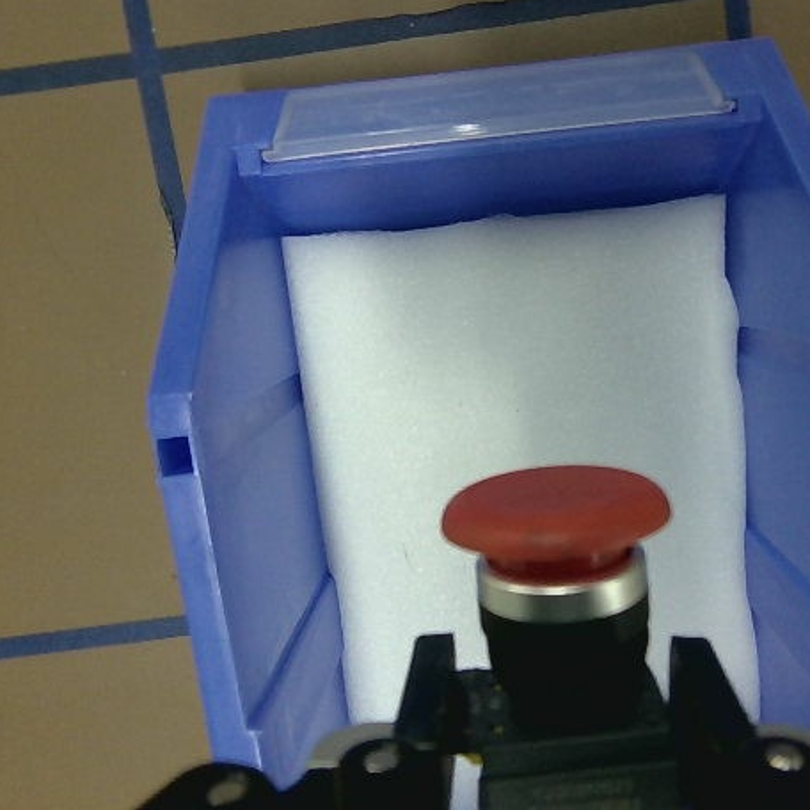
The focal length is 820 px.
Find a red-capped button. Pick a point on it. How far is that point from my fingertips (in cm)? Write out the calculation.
Where the fingertips would meet: pixel (573, 682), depth: about 16.0 cm
Red-capped button: pixel (549, 524), depth: about 13.9 cm
Forward = object depth - fingertip depth = 13.9 - 16.0 = -2.1 cm
Right of the fingertips: about -0.6 cm
Down from the fingertips: about -3.4 cm
Distance = sqrt(forward^2 + right^2 + down^2) = sqrt((-2.1)^2 + (-0.6)^2 + (-3.4)^2) = 4.0 cm
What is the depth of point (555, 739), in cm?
12.1
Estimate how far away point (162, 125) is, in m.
0.333
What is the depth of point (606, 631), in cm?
13.4
